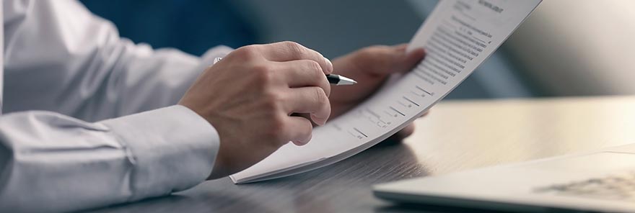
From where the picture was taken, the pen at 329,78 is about 1.039 metres away.
